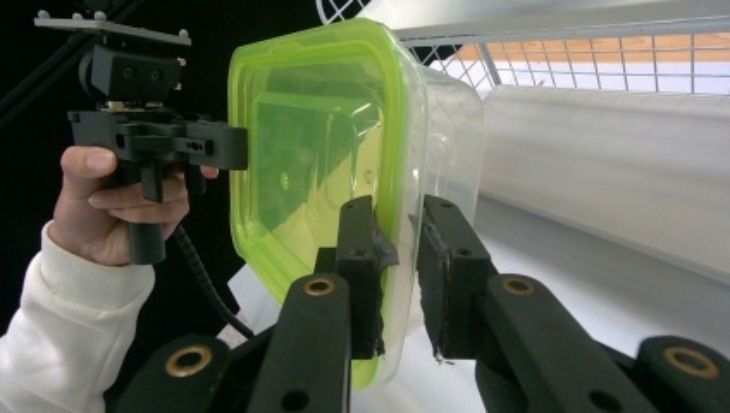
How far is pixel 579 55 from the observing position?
429mm

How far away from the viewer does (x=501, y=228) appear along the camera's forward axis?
362mm

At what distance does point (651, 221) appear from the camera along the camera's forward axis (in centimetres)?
27.4

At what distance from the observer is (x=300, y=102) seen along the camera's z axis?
0.18 metres

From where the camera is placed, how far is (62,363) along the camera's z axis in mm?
305

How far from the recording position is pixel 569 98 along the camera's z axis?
39.1cm

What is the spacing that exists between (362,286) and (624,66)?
1.430 ft

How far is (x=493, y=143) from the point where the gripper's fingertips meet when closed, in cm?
34.1

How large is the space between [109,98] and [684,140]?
42.5 centimetres

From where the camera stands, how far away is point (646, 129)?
0.32 meters

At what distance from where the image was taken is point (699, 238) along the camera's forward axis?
251 mm

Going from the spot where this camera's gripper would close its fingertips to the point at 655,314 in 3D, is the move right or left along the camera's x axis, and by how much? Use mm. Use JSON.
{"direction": "right", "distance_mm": 189}

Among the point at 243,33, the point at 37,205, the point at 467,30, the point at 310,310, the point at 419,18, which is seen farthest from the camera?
the point at 243,33

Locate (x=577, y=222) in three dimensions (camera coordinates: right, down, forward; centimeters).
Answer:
(17.6, 1.4, 30.7)

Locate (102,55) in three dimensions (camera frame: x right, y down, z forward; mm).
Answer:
(-166, -95, 235)

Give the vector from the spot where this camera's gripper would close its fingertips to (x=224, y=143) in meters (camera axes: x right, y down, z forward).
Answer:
(-0.085, -0.041, 0.092)

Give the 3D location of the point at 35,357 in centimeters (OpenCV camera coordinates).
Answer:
(-26.5, 12.2, 29.9)

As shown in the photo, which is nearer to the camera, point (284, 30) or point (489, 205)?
point (489, 205)

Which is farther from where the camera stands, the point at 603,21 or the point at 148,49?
the point at 148,49

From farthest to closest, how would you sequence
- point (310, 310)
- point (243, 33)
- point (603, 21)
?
point (243, 33) → point (603, 21) → point (310, 310)

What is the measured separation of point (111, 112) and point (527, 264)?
33.1 centimetres

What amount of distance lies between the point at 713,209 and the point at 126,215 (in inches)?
16.01

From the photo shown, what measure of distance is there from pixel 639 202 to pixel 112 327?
440mm

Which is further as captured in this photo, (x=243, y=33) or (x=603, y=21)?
(x=243, y=33)

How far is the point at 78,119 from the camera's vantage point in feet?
0.76

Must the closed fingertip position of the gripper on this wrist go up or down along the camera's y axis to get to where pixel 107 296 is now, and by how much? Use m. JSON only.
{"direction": "down", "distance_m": 0.068}

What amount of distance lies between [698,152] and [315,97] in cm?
29.9
